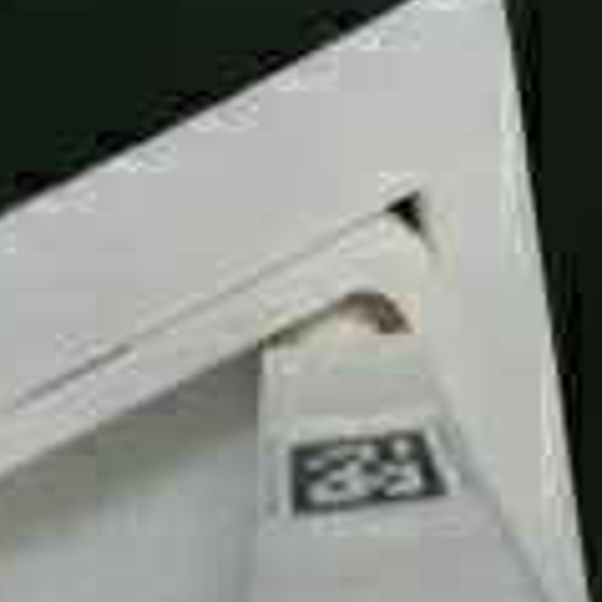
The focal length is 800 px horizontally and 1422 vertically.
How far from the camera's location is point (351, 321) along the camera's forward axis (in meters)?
0.167

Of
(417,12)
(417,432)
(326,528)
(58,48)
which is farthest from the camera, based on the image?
(58,48)

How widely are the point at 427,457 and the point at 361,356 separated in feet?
0.143

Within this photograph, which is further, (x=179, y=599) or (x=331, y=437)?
(x=179, y=599)

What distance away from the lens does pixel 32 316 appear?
0.530ft

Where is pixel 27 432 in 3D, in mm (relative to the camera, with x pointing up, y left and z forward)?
(-15, 55, 165)

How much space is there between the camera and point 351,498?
10.4cm

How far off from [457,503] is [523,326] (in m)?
0.069

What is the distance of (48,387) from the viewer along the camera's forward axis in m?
0.163

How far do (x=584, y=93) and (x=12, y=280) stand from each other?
128mm

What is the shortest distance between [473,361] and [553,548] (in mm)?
29

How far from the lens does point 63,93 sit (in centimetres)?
18.6

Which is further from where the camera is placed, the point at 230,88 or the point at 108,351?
the point at 230,88

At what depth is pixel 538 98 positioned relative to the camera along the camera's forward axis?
0.611 feet

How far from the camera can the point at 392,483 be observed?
0.347 feet

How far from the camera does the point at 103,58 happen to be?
18.5 cm

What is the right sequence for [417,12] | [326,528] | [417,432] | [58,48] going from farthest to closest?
[58,48]
[417,12]
[417,432]
[326,528]

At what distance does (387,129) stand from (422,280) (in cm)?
1.9

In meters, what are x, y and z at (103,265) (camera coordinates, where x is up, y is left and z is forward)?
(0.004, 0.039, 0.161)

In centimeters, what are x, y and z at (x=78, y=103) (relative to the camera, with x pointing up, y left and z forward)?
(2.5, 5.0, 18.6)

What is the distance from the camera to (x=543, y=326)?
162 millimetres

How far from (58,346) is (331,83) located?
0.062m

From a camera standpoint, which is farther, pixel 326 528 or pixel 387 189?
pixel 387 189
